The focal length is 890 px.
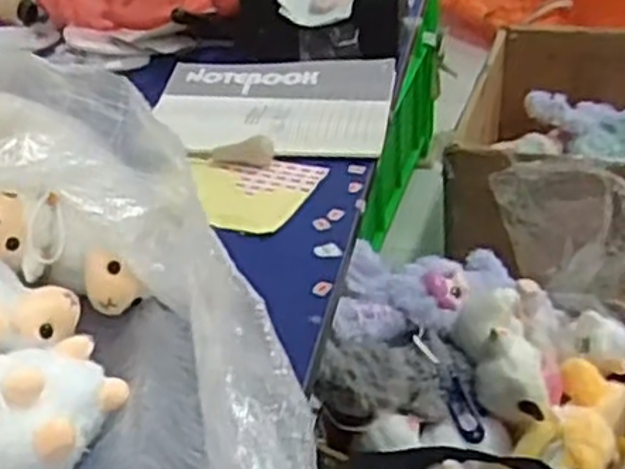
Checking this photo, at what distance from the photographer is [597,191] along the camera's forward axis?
2.705 ft

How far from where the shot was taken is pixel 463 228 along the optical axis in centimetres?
134.0

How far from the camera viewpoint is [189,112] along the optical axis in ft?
2.424

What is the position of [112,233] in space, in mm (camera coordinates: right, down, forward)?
(-108, 0, 468)

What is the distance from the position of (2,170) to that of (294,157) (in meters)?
0.258

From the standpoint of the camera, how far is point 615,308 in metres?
0.870

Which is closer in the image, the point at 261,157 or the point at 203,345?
the point at 203,345

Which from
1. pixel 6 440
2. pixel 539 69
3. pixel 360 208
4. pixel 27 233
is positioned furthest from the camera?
pixel 539 69

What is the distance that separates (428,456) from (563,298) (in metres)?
0.264

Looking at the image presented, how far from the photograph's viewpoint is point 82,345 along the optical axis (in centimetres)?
43.7

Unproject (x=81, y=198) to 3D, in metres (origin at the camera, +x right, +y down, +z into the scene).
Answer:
(-0.123, -0.019, 0.461)

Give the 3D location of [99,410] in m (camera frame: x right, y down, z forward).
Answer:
(-0.103, 0.085, 0.423)

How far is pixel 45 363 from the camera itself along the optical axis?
1.370 feet

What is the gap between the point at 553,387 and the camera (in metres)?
0.846

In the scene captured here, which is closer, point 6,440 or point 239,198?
point 6,440

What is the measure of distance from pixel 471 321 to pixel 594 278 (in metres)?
0.124

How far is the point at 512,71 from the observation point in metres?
1.507

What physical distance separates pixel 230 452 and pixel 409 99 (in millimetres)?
1252

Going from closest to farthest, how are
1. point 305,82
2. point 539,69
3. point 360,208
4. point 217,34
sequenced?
point 360,208
point 305,82
point 217,34
point 539,69

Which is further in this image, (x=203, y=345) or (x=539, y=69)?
(x=539, y=69)

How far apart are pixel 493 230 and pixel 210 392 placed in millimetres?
985

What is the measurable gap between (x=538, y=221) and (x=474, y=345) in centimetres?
18.3

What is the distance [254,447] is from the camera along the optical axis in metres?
0.372
